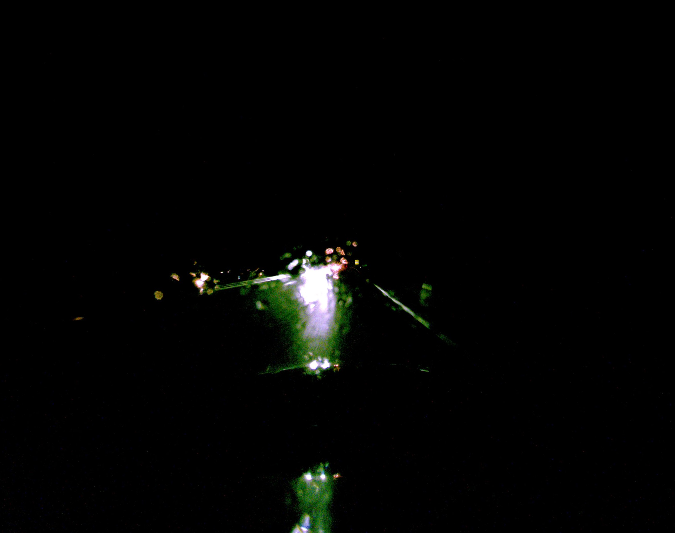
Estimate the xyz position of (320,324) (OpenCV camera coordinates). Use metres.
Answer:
(-0.56, 1.55, 6.61)

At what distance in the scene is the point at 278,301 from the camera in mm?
10983

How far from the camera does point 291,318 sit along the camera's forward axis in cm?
734

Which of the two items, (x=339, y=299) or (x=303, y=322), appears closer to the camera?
(x=303, y=322)

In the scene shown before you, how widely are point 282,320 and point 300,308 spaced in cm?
214

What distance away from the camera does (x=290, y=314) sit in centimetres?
788

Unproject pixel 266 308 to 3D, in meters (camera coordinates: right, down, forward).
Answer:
(-2.77, 1.56, 9.23)

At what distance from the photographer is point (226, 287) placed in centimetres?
1220

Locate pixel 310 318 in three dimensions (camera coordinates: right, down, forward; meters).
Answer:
(-0.94, 1.53, 7.35)

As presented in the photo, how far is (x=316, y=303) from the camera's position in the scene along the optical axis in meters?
10.3

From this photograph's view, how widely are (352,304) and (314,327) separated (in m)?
3.43

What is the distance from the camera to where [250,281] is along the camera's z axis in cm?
1589

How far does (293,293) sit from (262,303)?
3.92m

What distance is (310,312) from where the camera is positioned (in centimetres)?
839

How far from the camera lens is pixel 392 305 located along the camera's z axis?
943 cm

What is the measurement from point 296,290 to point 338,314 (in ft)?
28.6

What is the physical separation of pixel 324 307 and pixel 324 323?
2.58m

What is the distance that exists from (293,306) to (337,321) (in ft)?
9.77

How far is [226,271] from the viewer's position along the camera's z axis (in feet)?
39.6
